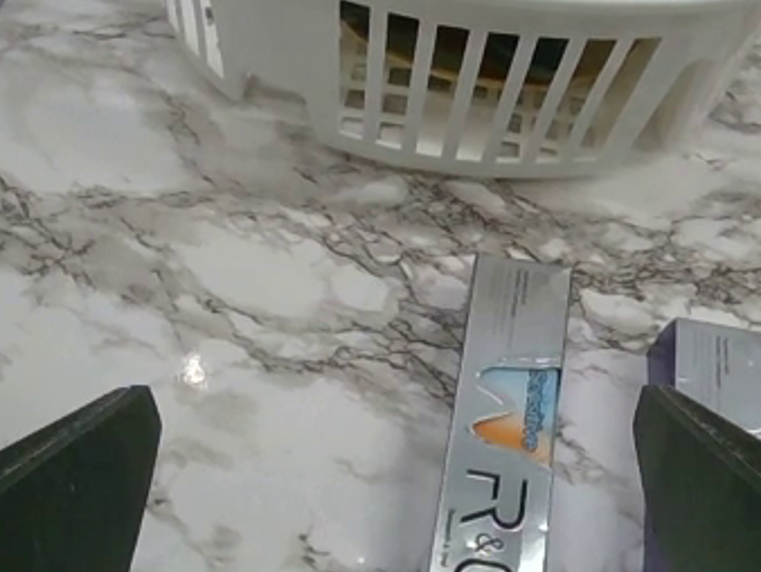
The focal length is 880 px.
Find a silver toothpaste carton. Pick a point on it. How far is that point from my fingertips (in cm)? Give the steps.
Where the fingertips would meet: pixel (386, 408), depth ~ 14.9 cm
Silver toothpaste carton: pixel (491, 532), depth ~ 35.8 cm
Forward = object depth - fingertip depth = 35.8 - 14.9 = 20.9 cm
Right of the fingertips ~ 3.4 cm
Down from the fingertips ~ 7.7 cm
Straight-line distance = sqrt(forward**2 + right**2 + down**2) = sqrt(20.9**2 + 3.4**2 + 7.7**2) = 22.5 cm
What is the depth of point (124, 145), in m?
0.487
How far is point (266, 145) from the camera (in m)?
0.497
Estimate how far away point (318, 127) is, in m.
0.472
